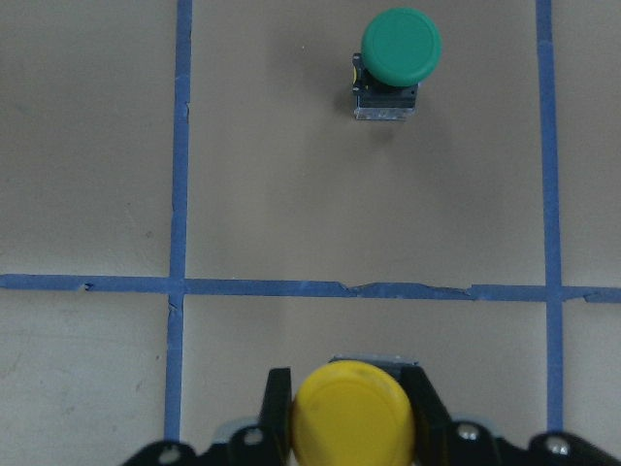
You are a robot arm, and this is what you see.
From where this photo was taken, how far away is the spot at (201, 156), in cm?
29.1 centimetres.
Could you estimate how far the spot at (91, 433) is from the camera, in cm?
28.5 centimetres.
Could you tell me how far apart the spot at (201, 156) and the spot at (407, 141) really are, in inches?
5.2 inches.
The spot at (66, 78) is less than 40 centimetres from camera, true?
Yes.
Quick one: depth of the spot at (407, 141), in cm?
28.7 centimetres.
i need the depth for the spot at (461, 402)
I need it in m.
0.278 metres.
